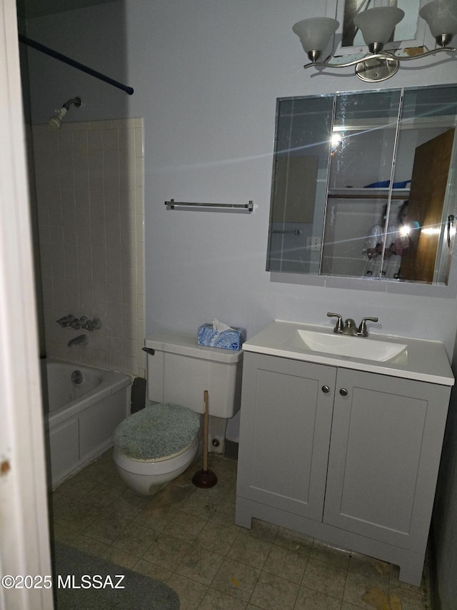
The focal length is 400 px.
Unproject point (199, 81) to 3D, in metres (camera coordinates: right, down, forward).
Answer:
(-0.15, -1.14, 2.07)

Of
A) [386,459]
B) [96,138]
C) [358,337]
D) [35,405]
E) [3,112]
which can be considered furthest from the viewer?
[96,138]

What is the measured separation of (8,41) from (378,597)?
6.38 ft

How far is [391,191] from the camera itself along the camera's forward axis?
1.83 meters

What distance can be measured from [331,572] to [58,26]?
3104mm

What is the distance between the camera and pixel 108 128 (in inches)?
90.4

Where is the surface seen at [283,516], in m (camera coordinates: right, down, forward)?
(0.24, 0.92, 1.76)

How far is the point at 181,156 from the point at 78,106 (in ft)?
2.29

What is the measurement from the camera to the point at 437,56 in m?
1.65

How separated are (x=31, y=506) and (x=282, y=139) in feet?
6.25

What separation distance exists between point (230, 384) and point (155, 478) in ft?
1.84

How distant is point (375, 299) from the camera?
1.90 m

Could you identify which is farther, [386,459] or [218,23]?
[218,23]

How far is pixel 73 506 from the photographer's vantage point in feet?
6.40

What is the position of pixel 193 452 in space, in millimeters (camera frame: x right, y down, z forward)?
(-166, 705, 1933)

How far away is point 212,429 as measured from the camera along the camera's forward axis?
232 centimetres

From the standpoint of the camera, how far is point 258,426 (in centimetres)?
174

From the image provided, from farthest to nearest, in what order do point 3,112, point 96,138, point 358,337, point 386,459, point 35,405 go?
point 96,138
point 358,337
point 386,459
point 35,405
point 3,112

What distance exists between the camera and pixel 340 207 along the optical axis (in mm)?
1937

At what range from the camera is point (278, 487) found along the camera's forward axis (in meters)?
1.75

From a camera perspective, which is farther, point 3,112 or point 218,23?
point 218,23

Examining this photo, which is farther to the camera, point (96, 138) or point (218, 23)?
point (96, 138)

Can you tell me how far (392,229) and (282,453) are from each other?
1119 millimetres
